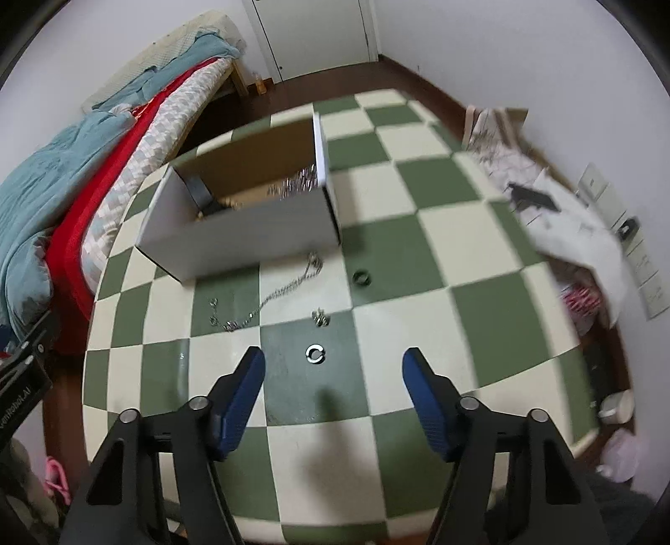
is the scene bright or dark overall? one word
bright
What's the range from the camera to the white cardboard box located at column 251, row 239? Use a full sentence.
The z-distance from the camera to the white cardboard box located at column 251, row 239 is 20 centimeters.
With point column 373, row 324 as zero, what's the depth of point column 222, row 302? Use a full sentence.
From the viewpoint, point column 222, row 302 is farther than point column 373, row 324 by approximately 4 centimeters.
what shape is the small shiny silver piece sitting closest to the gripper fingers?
round ring
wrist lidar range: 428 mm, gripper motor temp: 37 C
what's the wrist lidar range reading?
The wrist lidar reads 428 mm.
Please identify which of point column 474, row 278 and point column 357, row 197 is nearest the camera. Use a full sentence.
Of point column 474, row 278 and point column 357, row 197, the camera is closer to point column 474, row 278.
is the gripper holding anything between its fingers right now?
no, it's empty
